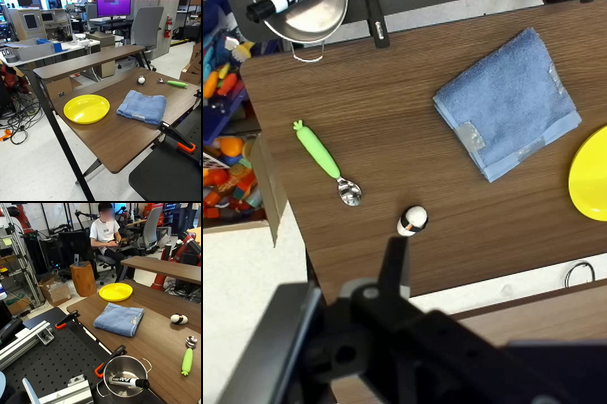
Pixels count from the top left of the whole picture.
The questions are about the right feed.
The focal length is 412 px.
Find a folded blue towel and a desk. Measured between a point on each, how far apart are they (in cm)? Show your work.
Folded blue towel: at (507, 100), depth ≈ 57.2 cm
Desk: at (383, 129), depth ≈ 59.5 cm
Difference in the image plane ≈ 18.0 cm
Depth difference = 59.5 − 57.2 = 2.3 cm
Distance = √(difference in the image plane² + depth difference²) = √(18.0² + 2.3²) = 18.1 cm
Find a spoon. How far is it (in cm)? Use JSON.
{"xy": [317, 150], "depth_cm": 56.7}
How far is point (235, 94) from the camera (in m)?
0.935
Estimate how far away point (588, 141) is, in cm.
63.7
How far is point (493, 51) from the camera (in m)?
0.563
